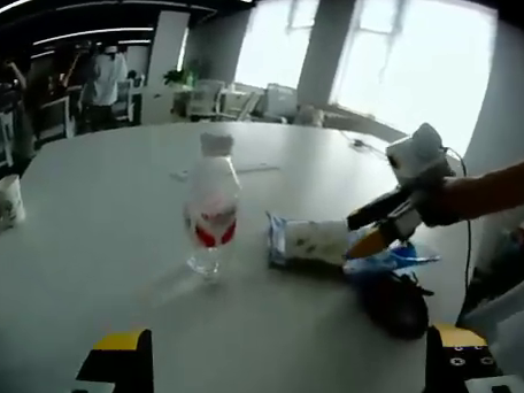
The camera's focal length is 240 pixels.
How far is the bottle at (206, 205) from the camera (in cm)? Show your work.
Actual size ≈ 5.3 cm
Edges: (185, 203), (237, 209)
Apparent size = √((237 − 185)² + (209 − 203)²) = 52 px
Depth = focal length × actual size ÷ apparent size = 240 × 5.3 ÷ 52 = 24.5 cm
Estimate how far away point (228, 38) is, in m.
3.79
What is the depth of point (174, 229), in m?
0.36
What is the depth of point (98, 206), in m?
0.36
